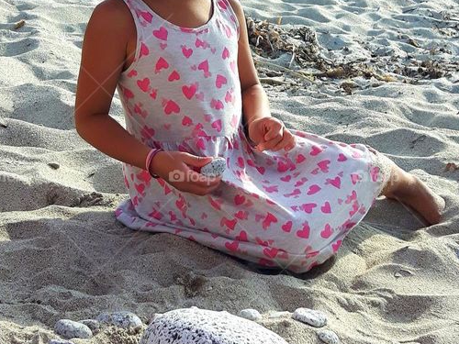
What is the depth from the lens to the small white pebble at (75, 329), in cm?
213.3
